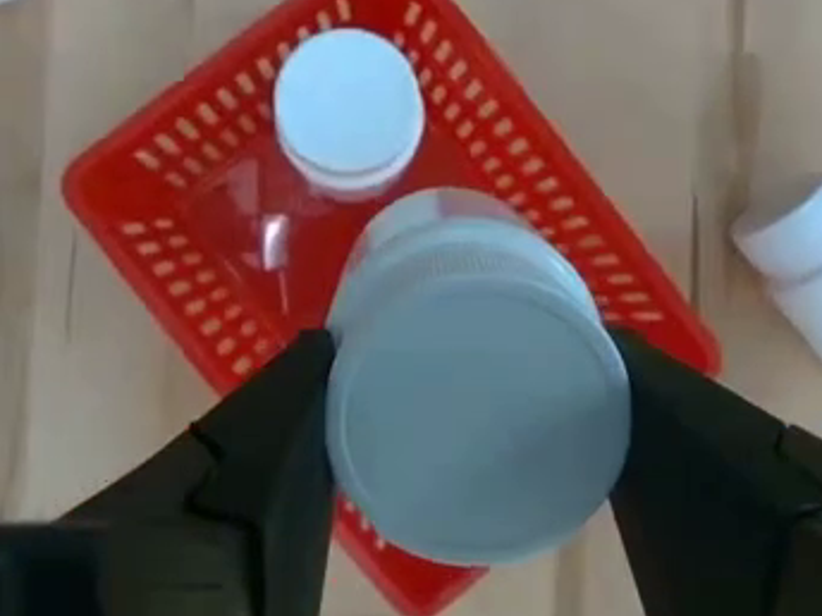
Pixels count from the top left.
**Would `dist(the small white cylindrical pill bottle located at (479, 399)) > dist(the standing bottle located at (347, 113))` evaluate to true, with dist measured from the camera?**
No

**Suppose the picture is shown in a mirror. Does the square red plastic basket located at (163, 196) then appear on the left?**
No

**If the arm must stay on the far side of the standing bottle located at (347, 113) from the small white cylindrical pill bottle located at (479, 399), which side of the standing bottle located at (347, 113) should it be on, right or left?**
Left

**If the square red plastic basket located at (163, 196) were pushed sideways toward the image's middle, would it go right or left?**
Right

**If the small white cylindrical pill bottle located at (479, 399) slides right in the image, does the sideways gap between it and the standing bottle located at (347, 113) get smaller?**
No

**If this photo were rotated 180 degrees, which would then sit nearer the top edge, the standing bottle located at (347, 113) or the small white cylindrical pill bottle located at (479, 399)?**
The small white cylindrical pill bottle

